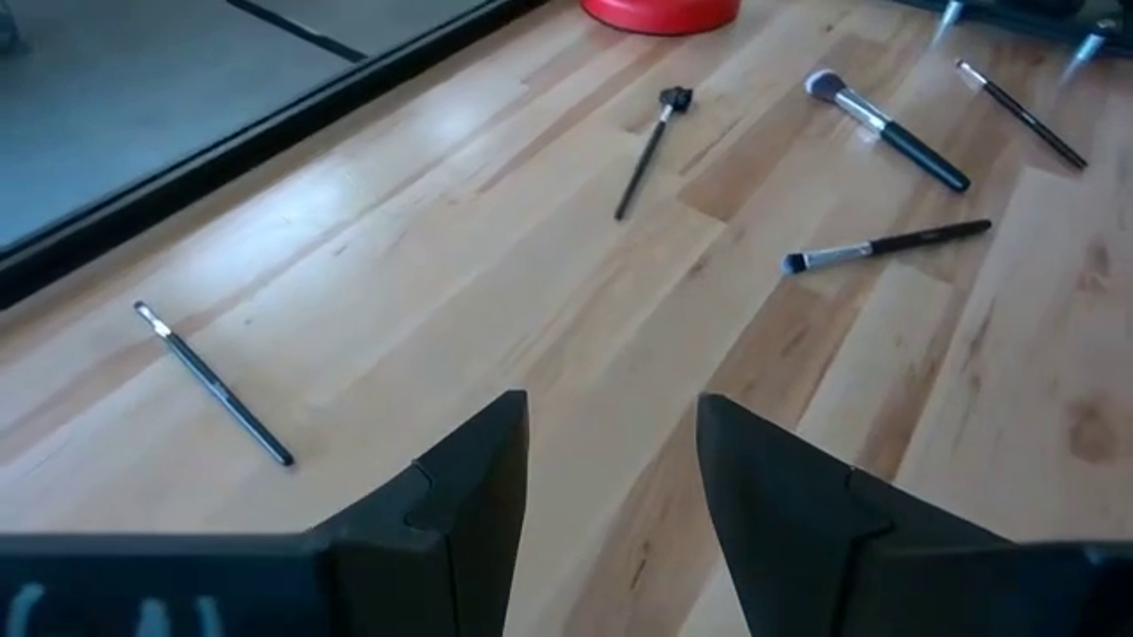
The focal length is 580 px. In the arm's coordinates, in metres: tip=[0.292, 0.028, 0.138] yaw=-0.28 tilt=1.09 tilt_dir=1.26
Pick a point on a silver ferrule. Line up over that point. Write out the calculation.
Silver ferrule: pixel (855, 105)
Where the gripper would land: (576, 626)
Error right in the image ~ 0.199 m
Error up in the image ~ 0.335 m
Image right, in the arm's axes = (cos(yaw), sin(yaw)) = (cos(-0.28), sin(-0.28)) = (0.961, -0.276)
Image up, in the arm's axes = (-sin(yaw), cos(yaw)) = (0.276, 0.961)
Move = error right * image right + error up * image up = 0.199 * (0.961, -0.276) + 0.335 * (0.276, 0.961) = (0.284, 0.267) m
Target = tip + move = (0.292, 0.028) + (0.284, 0.267) = (0.576, 0.295) m
Length of the move = sqrt(0.284**2 + 0.267**2) = 0.390 m
Lined up before the move (within 0.02 m)? 0.390 >= 0.02, so no
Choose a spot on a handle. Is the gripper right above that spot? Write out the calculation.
Handle: pixel (903, 140)
Where the gripper would land: (576, 626)
Error right in the image ~ 0.218 m
Error up in the image ~ 0.291 m
Image right, in the arm's axes = (cos(yaw), sin(yaw)) = (cos(-0.28), sin(-0.28)) = (0.961, -0.276)
Image up, in the arm's axes = (-sin(yaw), cos(yaw)) = (0.276, 0.961)
Move = error right * image right + error up * image up = 0.218 * (0.961, -0.276) + 0.291 * (0.276, 0.961) = (0.290, 0.219) m
Target = tip + move = (0.292, 0.028) + (0.290, 0.219) = (0.582, 0.247) m
Length of the move = sqrt(0.290**2 + 0.219**2) = 0.363 m
Lined up (within 0.02 m)? 0.363 >= 0.02, so no
